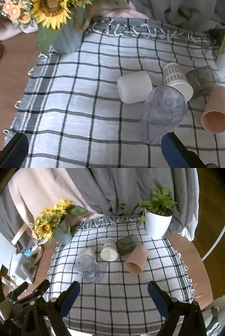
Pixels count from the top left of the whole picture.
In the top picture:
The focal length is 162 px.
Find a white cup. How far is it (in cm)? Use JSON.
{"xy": [135, 87], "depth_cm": 32.9}
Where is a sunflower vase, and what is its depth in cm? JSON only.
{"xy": [68, 36], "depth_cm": 43.0}
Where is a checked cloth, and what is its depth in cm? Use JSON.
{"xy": [86, 146], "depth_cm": 31.2}
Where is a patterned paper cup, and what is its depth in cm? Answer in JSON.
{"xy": [177, 80], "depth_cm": 32.2}
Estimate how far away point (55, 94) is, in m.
0.392
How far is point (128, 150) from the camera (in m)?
0.302
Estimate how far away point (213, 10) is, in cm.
38.7
